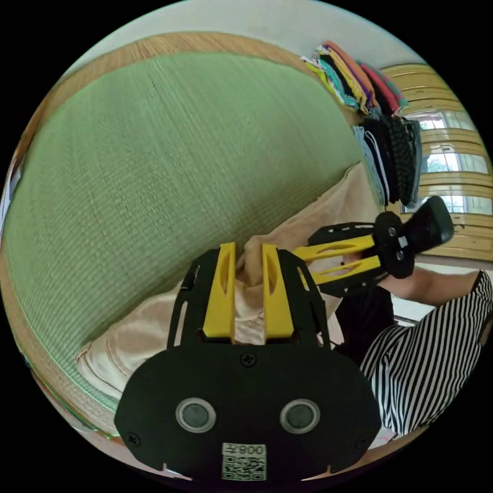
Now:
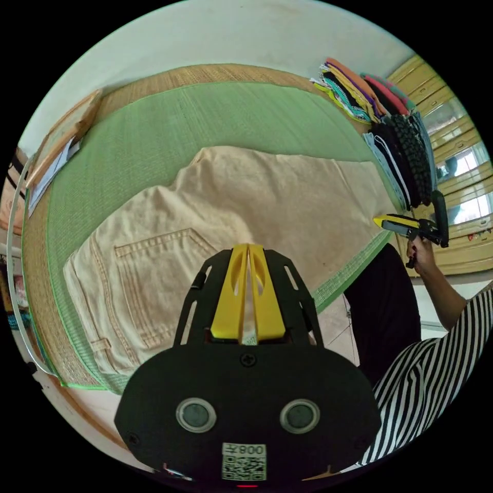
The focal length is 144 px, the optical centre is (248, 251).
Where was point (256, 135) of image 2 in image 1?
[259, 129]
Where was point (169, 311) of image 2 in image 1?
hidden
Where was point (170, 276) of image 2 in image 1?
hidden
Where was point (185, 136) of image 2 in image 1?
[164, 131]
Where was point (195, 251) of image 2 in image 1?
hidden
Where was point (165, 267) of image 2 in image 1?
hidden
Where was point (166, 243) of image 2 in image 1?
hidden
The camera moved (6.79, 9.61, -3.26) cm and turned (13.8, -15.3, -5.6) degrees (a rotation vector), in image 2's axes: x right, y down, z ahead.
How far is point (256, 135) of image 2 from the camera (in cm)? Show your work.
In image 1: (259, 129)
Lens distortion: too large to triangulate
Depth ~ 23.3 cm
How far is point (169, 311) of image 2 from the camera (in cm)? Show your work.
In image 1: hidden, so can't triangulate
Depth ~ 15.8 cm
